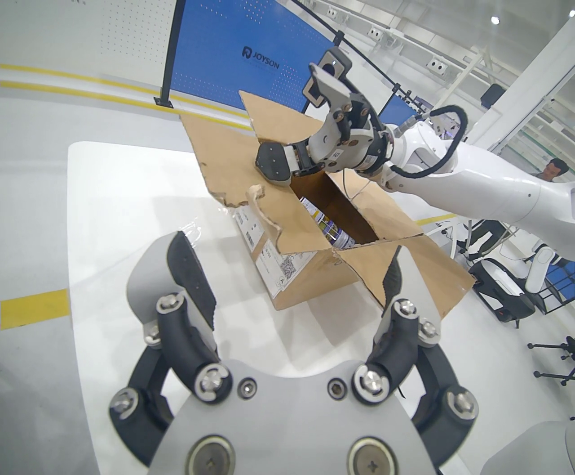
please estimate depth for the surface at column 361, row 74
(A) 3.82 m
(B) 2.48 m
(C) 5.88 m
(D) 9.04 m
(B)
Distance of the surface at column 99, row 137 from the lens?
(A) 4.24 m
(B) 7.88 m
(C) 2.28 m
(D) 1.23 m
(D)
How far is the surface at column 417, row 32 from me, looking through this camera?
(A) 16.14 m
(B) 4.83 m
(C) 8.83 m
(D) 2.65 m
(B)
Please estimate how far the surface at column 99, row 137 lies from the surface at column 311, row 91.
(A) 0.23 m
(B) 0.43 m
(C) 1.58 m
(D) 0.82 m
(C)
